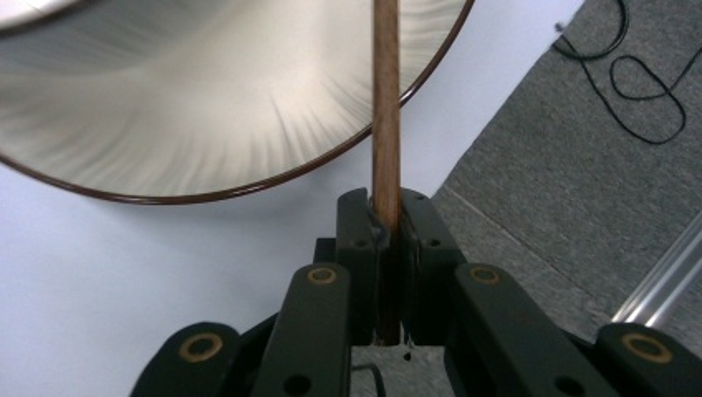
Q1. Compute the depth of the point at column 610, row 331 in camera coordinates. [centimetres] Number only.
A1. 5.9

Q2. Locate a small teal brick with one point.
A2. not in view

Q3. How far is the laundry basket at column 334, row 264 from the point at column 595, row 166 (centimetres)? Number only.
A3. not visible

Q4. Find the depth of the thin brown wooden chopstick. [centimetres] Number only.
A4. 9.1

